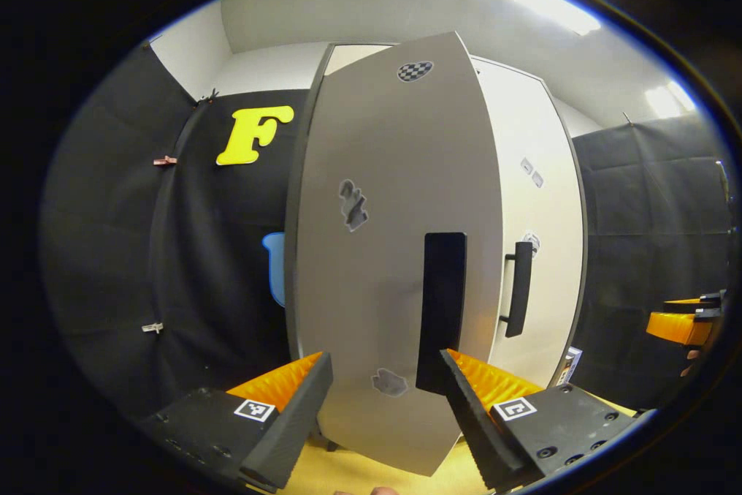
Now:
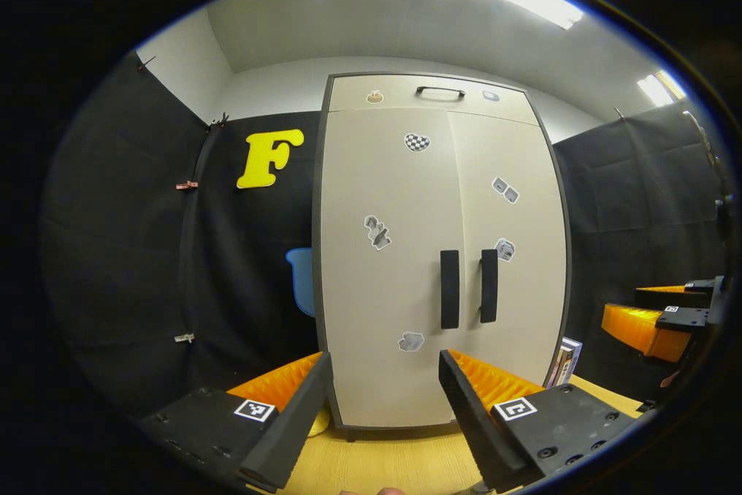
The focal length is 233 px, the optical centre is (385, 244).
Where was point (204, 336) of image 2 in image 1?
[173, 326]
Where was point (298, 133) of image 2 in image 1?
[288, 109]
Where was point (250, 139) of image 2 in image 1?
[236, 114]
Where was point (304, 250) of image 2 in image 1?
[280, 234]
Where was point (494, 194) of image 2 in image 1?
[521, 176]
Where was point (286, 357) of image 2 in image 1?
[260, 351]
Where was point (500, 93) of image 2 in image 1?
[517, 77]
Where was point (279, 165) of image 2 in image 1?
[263, 142]
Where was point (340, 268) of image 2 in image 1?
[319, 255]
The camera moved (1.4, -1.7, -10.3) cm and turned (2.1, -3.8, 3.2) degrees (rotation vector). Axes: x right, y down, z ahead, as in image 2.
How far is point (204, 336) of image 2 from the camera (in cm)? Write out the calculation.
In image 1: (173, 326)
Lens distortion: too large to triangulate
Depth by eye ≈ 76.5 cm
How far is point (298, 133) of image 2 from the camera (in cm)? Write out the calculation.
In image 1: (288, 109)
Lens distortion: too large to triangulate
Depth by eye ≈ 104.2 cm
